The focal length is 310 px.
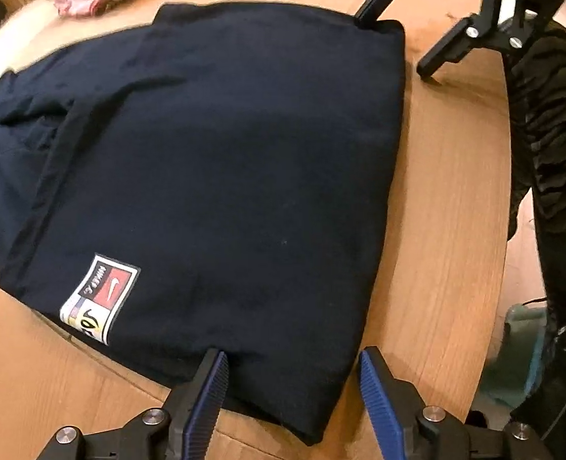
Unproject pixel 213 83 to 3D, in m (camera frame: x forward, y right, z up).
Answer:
(0.158, -0.039, 0.084)

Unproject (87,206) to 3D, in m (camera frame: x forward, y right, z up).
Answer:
(0.136, -0.100, 0.015)

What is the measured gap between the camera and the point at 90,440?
0.059 meters

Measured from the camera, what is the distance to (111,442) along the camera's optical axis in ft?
0.198

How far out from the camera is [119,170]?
0.142 m

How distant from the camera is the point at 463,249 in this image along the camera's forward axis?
0.397 feet

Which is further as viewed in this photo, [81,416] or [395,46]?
[395,46]

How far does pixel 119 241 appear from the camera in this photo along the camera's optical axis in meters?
0.126

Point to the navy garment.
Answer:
(216, 158)

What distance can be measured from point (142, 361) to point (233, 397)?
0.041 m

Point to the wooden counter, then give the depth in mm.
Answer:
[443, 173], 135 mm

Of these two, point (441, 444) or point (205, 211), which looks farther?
point (205, 211)

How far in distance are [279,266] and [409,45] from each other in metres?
0.177

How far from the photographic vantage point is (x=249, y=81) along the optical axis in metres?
0.156

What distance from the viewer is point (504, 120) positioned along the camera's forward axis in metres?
0.147

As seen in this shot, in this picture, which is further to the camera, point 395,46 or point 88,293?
point 395,46

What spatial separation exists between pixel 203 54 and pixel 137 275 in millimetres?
142

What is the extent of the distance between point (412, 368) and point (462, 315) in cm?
3.2

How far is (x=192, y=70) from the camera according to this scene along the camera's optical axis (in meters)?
0.165
